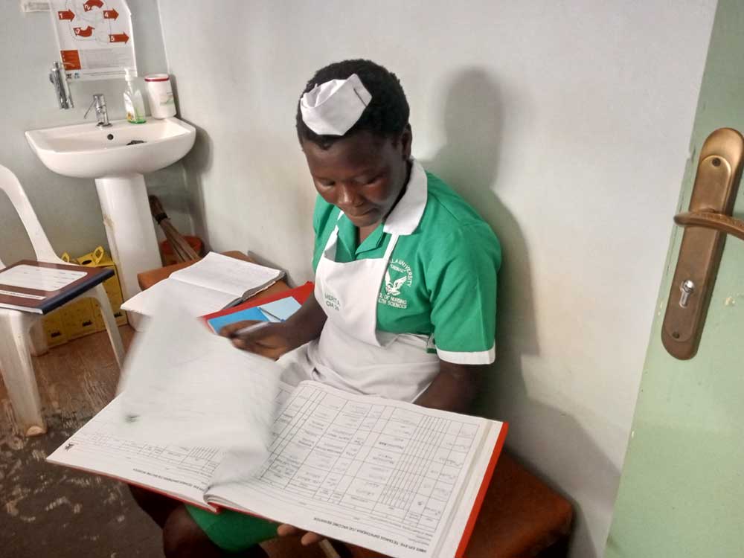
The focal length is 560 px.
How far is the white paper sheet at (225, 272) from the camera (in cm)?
177.5
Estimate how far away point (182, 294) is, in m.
1.63
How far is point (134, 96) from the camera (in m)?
2.23
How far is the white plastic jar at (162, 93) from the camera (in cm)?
222.1
